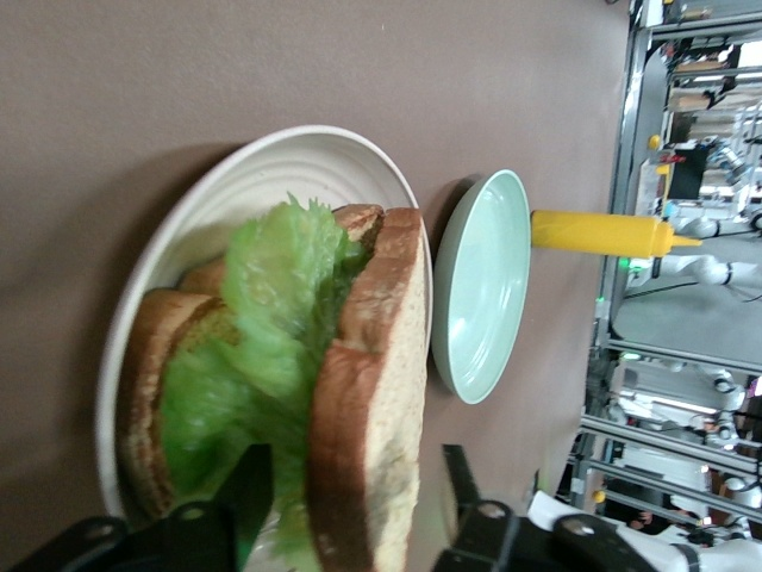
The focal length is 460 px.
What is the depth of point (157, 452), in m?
0.14
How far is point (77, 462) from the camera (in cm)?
14.8
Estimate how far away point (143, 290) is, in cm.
14.3
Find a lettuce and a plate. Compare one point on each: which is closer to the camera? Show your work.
Lettuce: at (236, 393), depth ≈ 14.6 cm
Plate: at (482, 256), depth ≈ 42.8 cm
Compare the depths: 14.6 < 42.8
Answer: lettuce
